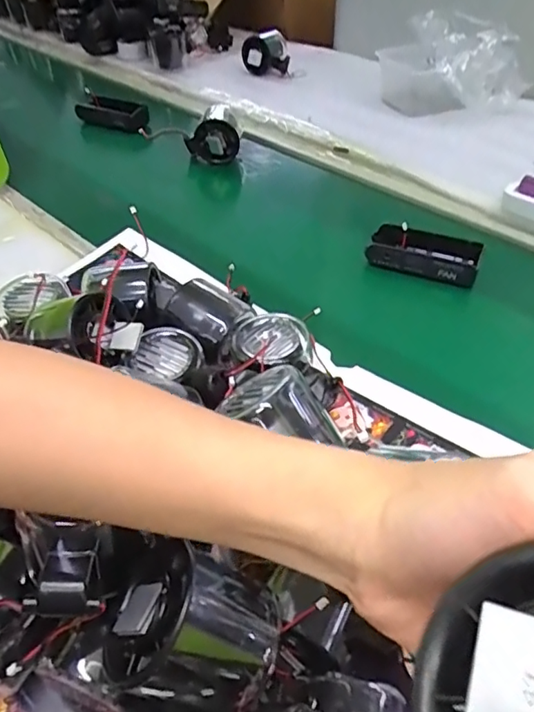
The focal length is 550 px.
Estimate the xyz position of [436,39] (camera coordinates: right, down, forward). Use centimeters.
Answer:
(22.9, -42.6, 74.6)

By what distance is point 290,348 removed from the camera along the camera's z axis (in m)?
0.374

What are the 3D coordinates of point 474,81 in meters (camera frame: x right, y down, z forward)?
(0.271, -0.357, 0.721)

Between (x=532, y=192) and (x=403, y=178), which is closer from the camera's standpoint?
(x=532, y=192)

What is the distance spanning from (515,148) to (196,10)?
54.1 cm

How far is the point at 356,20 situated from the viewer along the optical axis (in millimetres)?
952

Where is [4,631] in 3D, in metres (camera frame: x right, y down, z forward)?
(-0.125, 0.131, 0.259)

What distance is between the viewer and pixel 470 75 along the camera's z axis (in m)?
0.716

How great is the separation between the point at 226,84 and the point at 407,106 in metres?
0.344

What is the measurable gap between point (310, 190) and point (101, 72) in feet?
1.674

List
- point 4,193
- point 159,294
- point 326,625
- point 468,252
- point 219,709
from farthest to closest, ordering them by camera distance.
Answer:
point 4,193 → point 468,252 → point 159,294 → point 326,625 → point 219,709

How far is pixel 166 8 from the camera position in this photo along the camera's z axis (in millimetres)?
851

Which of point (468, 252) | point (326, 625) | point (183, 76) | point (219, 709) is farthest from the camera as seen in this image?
point (183, 76)

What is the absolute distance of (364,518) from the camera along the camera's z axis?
0.503 ft

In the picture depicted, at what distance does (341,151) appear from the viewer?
69.5cm

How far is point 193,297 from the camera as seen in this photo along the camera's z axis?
1.398 feet

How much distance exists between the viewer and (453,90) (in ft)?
2.343

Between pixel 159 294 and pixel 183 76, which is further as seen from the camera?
pixel 183 76

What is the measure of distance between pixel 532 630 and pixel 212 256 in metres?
0.727

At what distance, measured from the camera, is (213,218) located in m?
0.741

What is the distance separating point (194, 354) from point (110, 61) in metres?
0.830

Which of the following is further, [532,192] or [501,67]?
[501,67]

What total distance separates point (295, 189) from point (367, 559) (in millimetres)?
678
